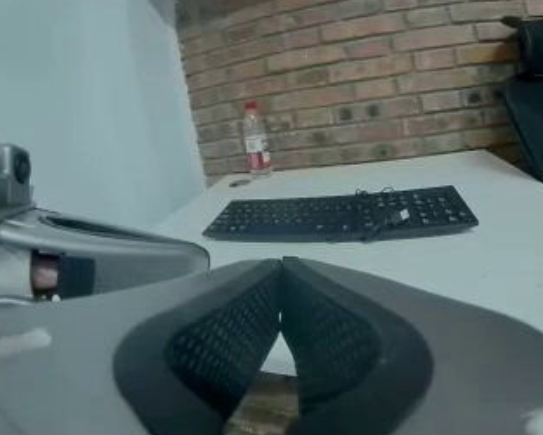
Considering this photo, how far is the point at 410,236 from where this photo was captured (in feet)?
1.20

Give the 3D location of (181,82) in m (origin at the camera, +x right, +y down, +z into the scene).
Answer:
(-0.311, -0.434, 0.772)

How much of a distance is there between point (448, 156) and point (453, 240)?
1.329 feet

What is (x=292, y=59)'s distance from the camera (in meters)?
0.65

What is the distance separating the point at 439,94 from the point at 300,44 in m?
0.42

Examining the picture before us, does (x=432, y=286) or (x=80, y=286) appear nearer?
(x=80, y=286)

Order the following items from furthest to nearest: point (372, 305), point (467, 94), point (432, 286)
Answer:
point (467, 94) → point (432, 286) → point (372, 305)

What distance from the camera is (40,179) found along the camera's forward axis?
539 mm

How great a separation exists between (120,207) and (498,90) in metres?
1.14

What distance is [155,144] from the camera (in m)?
0.72

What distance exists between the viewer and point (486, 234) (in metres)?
0.32

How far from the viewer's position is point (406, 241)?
1.195 ft

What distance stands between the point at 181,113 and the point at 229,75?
0.21 metres

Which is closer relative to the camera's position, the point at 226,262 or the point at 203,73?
the point at 226,262

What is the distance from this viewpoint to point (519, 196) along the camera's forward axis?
36.4 centimetres

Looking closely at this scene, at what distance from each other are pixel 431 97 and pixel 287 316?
2.373 feet

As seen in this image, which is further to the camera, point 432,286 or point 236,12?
point 236,12

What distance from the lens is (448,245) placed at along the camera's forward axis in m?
0.33

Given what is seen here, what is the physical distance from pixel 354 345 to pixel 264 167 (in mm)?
690

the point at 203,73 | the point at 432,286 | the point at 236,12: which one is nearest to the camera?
the point at 432,286

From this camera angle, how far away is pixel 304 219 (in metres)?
0.45

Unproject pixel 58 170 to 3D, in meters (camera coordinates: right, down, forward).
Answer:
(-0.547, -0.084, 0.574)

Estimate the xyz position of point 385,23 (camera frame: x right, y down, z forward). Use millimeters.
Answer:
(310, -497, 529)
